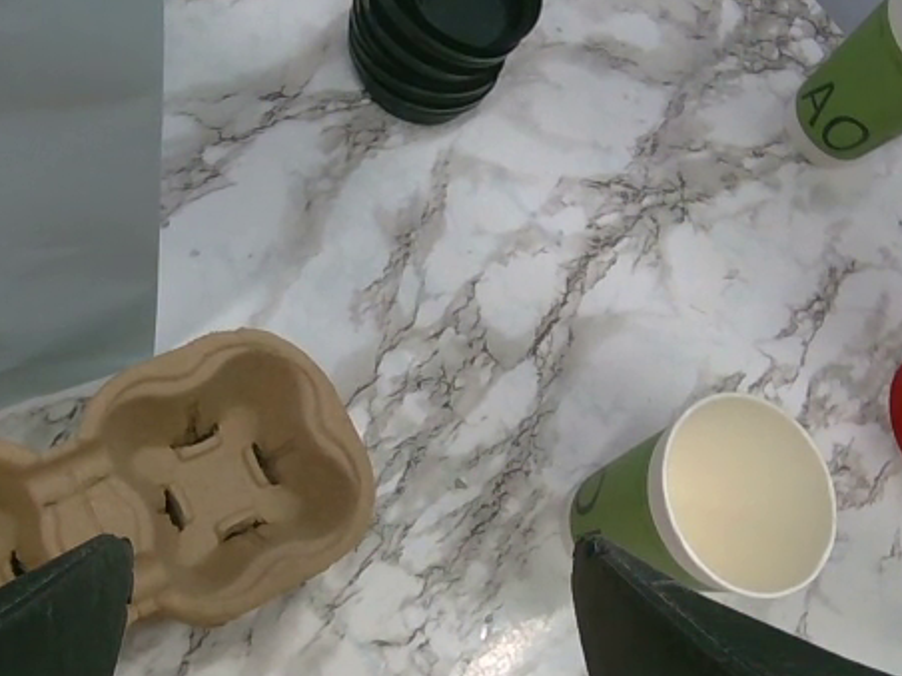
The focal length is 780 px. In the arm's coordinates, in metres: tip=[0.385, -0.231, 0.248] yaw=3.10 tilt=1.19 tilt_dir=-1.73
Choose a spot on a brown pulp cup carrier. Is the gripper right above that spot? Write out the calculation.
Brown pulp cup carrier: at (220, 455)
Going straight down, the gripper lands at: (224, 636)
Gap right in the picture ≈ -0.010 m
Gap up in the picture ≈ 0.076 m
Picture right, in the arm's axes = (cos(yaw), sin(yaw)) = (cos(3.10), sin(3.10)) = (-0.999, 0.042)
Picture up, in the arm's axes = (-sin(yaw), cos(yaw)) = (-0.042, -0.999)
Move = gap right × picture right + gap up × picture up = -0.010 × (-0.999, 0.042) + 0.076 × (-0.042, -0.999) = (0.007, -0.076) m
Goal = tip + move = (0.385, -0.231) + (0.007, -0.076) = (0.392, -0.307) m
Length of the move = √(0.007² + (-0.076)²) = 0.076 m
Lined up (within 0.02 m)? 0.076 ≥ 0.02, so no
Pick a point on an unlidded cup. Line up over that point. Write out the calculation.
Unlidded cup: at (721, 499)
Going straight down, the gripper lands at: (224, 636)
Gap right in the picture ≈ 0.194 m
Gap up in the picture ≈ 0.054 m
Picture right, in the arm's axes = (cos(yaw), sin(yaw)) = (cos(3.10), sin(3.10)) = (-0.999, 0.042)
Picture up, in the arm's axes = (-sin(yaw), cos(yaw)) = (-0.042, -0.999)
Move = gap right × picture right + gap up × picture up = 0.194 × (-0.999, 0.042) + 0.054 × (-0.042, -0.999) = (-0.196, -0.046) m
Goal = tip + move = (0.385, -0.231) + (-0.196, -0.046) = (0.189, -0.277) m
Length of the move = √((-0.196)² + (-0.046)²) = 0.201 m
Lined up already (within 0.02 m)? 0.201 ≥ 0.02, so no
